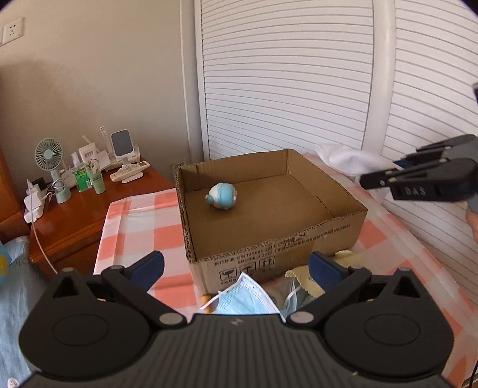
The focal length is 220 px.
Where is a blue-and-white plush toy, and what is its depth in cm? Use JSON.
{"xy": [223, 194], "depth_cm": 37.1}
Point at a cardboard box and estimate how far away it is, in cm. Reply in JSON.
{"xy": [291, 210], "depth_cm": 38.6}
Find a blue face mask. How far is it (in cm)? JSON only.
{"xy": [244, 298], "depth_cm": 23.4}
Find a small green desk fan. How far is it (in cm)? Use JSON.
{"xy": [48, 151], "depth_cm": 48.3}
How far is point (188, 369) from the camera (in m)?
0.038
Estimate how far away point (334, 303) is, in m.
0.063
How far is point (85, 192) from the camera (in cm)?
59.3
